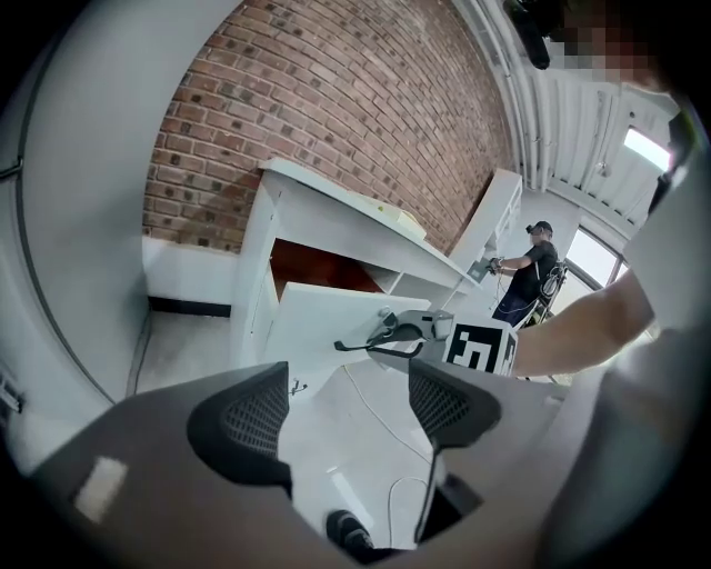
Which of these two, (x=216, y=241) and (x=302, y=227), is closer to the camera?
(x=302, y=227)

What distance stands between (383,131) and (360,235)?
765 mm

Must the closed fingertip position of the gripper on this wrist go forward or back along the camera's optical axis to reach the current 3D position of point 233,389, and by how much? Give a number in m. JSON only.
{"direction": "back", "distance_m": 0.060}

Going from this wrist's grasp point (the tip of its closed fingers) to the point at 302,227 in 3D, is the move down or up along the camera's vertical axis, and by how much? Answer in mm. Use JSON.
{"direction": "up", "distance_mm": 126}

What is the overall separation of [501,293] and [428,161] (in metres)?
2.308

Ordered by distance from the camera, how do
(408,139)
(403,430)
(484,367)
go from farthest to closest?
(408,139)
(403,430)
(484,367)

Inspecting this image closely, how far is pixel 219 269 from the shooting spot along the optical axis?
2.060ft

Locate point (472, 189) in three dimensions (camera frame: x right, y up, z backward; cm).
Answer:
(115.3, 84.2, -124.6)

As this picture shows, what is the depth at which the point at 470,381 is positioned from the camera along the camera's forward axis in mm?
50

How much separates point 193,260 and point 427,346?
0.841 m

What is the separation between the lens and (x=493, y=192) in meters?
1.212

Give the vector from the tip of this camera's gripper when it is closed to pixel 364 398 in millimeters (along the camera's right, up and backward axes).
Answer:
(71, -547, -628)

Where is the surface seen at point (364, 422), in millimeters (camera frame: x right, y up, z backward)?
(72, -652, -622)

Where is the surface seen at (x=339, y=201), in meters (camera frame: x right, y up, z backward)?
(-0.013, 0.108, -0.219)

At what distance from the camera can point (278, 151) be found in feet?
1.729

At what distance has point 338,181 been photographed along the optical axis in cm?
71.7

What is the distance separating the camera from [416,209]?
3.470 ft

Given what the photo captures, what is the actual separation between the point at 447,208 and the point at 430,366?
4.985 ft

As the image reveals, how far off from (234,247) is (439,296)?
3.239 feet

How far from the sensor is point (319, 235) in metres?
0.240

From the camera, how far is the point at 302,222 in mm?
217

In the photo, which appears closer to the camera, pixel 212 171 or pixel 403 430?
pixel 212 171

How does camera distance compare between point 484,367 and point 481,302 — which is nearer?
point 484,367

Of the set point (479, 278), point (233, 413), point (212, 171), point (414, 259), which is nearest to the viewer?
point (233, 413)

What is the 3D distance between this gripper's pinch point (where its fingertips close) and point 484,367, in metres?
0.123

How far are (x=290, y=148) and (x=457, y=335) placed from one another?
0.773 metres

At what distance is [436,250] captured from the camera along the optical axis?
312 millimetres
